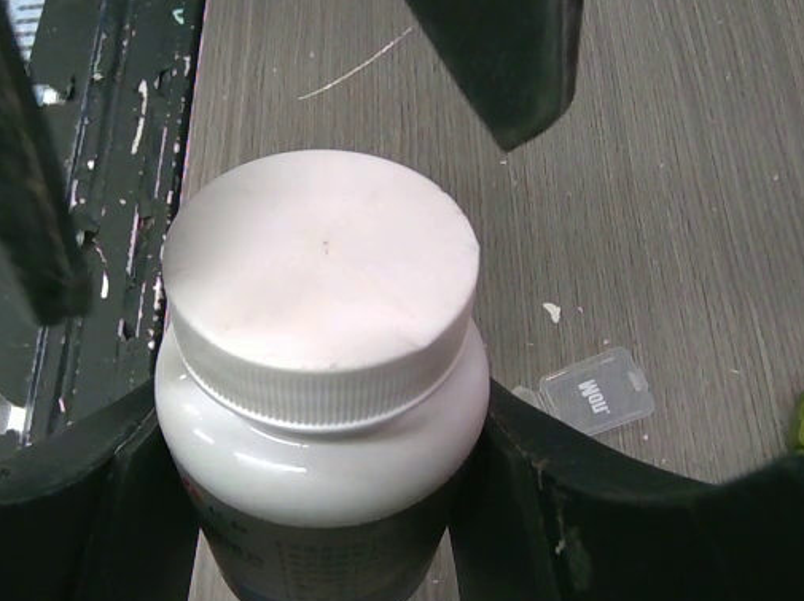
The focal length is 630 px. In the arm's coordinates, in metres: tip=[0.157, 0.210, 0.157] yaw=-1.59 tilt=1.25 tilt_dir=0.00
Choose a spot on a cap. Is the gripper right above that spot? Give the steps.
Cap: at (319, 267)
Where the gripper would land: (324, 361)
Error right in the picture ≈ 0.006 m
Error up in the picture ≈ -0.008 m (measured in the arm's xy plane; from this camera angle, the point appears above the landing spot)
Picture right, in the arm's axes = (cos(yaw), sin(yaw)) = (cos(-1.59), sin(-1.59)) = (-0.019, -1.000)
Picture up, in the arm's axes = (-sin(yaw), cos(yaw)) = (1.000, -0.019)
Move = error right * picture right + error up * picture up = 0.006 * (-0.019, -1.000) + (-0.008) * (1.000, -0.019) = (-0.008, -0.006) m
Goal = tip + move = (0.157, 0.210) + (-0.008, -0.006) = (0.149, 0.204) m
Length of the move = sqrt((-0.008)^2 + (-0.006)^2) = 0.010 m
Lined up (within 0.02 m)? 0.010 < 0.02, so yes
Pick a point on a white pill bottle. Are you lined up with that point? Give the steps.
White pill bottle: at (322, 382)
Where the gripper would land: (324, 361)
Error right in the picture ≈ 0.006 m
Error up in the picture ≈ -0.022 m
Picture right, in the arm's axes = (cos(yaw), sin(yaw)) = (cos(-1.59), sin(-1.59)) = (-0.019, -1.000)
Picture up, in the arm's axes = (-sin(yaw), cos(yaw)) = (1.000, -0.019)
Move = error right * picture right + error up * picture up = 0.006 * (-0.019, -1.000) + (-0.022) * (1.000, -0.019) = (-0.022, -0.006) m
Goal = tip + move = (0.157, 0.210) + (-0.022, -0.006) = (0.135, 0.204) m
Length of the move = sqrt((-0.022)^2 + (-0.006)^2) = 0.023 m
Lined up (within 0.02 m)? 0.023 >= 0.02, so no
